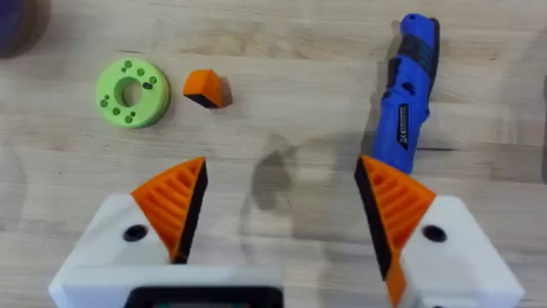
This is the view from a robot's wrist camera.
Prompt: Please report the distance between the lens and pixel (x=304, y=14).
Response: 399 millimeters.

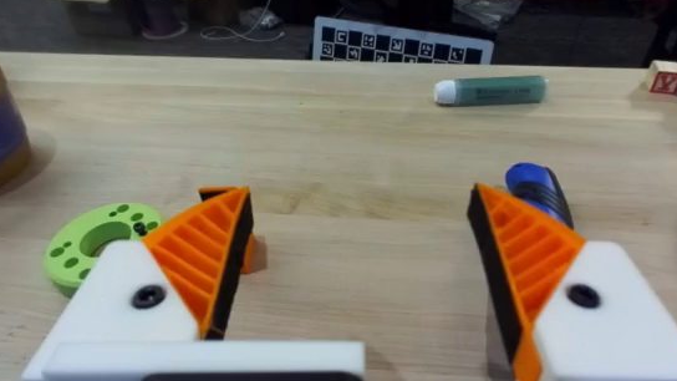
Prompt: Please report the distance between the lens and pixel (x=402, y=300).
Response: 339 millimeters.

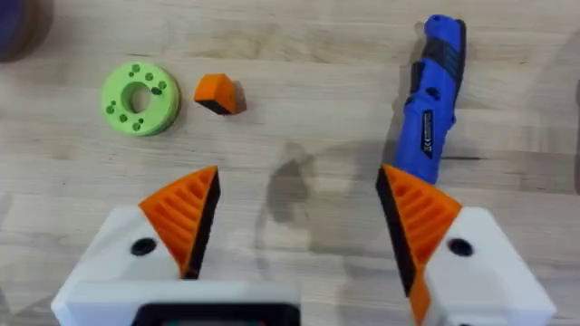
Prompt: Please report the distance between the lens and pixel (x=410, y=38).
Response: 392 millimeters.

